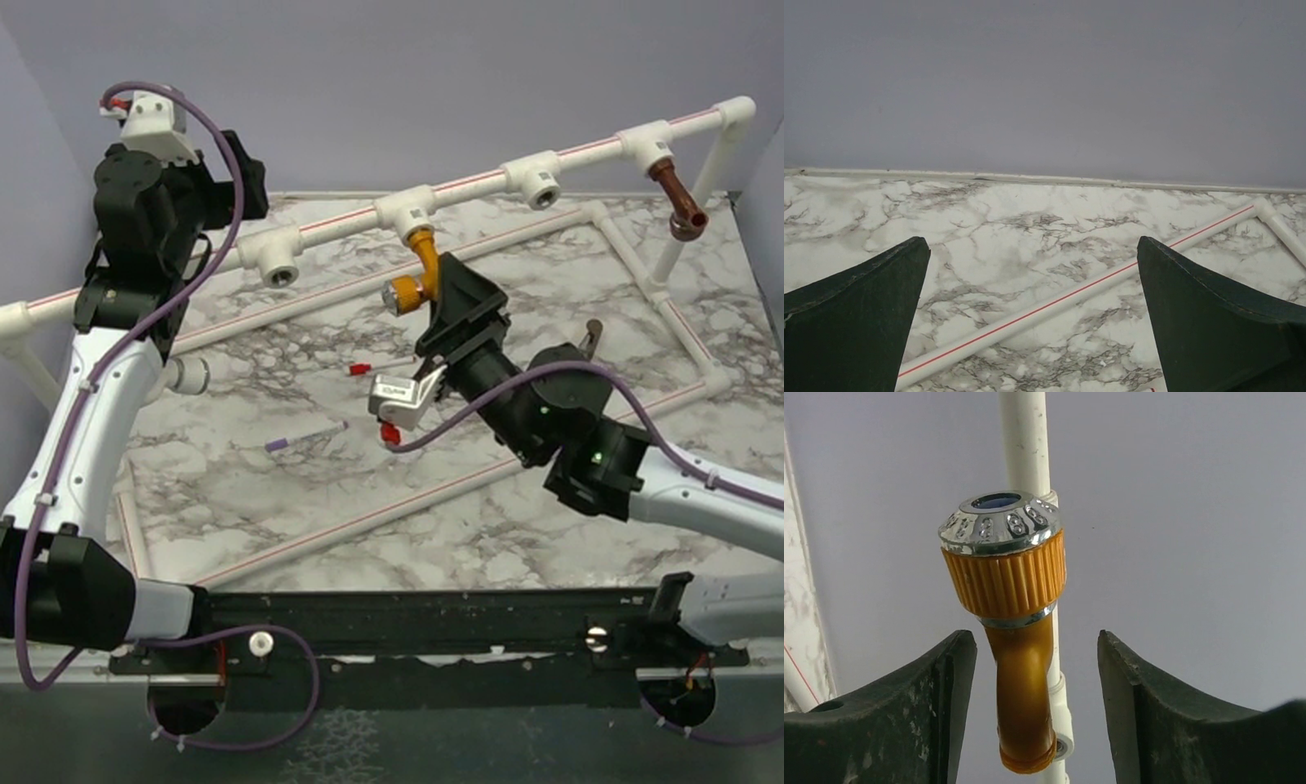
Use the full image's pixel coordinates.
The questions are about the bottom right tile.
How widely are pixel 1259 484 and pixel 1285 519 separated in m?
0.079

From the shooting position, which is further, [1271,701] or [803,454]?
[1271,701]

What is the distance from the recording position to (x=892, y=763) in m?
0.068

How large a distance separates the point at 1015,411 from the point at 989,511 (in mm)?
100

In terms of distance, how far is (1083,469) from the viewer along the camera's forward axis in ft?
1.949

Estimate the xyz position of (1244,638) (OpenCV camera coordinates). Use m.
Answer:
(0.372, 0.094, 0.653)

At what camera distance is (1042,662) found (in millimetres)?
120

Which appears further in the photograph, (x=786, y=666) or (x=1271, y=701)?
(x=1271, y=701)

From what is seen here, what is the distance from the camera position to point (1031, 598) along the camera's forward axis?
108 millimetres

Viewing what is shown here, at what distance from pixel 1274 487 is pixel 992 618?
2.173 feet

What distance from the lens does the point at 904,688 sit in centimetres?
8.4

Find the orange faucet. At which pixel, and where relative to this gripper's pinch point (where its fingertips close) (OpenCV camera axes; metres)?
(1006, 575), offset (-0.007, -0.023, -0.048)

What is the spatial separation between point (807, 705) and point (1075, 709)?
457 mm

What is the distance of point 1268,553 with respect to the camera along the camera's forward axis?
621 millimetres

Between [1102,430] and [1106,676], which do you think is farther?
[1102,430]

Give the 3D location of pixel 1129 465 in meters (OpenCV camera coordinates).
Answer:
(0.142, -0.205, 0.593)

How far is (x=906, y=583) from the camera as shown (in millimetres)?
631

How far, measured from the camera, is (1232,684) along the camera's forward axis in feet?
2.203
